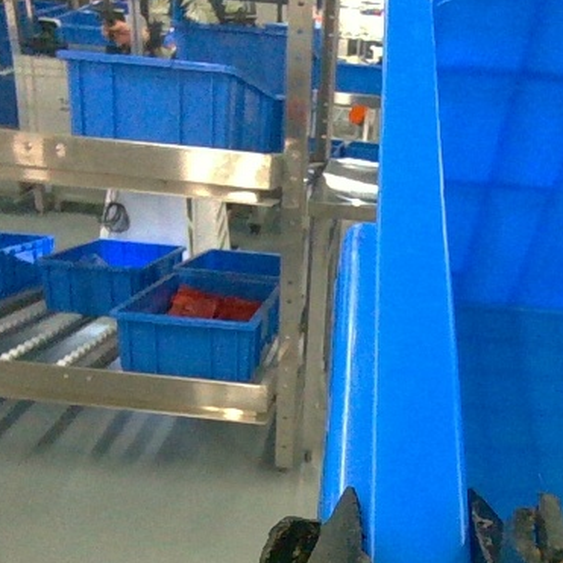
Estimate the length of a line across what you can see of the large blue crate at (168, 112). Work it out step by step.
Actual span ≈ 15.6 cm
Edges: (166, 143), (173, 61)
Span in pixels = √((173 - 166)² + (143 - 61)²) = 82 px
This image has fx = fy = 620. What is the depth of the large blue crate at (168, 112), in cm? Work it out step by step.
Depth = focal length × actual span / span in pixels = 620 × 15.6 / 82 = 118.0 cm
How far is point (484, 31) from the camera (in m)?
0.201
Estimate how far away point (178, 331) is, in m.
1.494
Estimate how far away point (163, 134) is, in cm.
126.3
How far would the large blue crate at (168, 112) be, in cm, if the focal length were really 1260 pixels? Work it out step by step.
Depth = focal length × actual span / span in pixels = 1260 × 15.6 / 82 = 239.7 cm
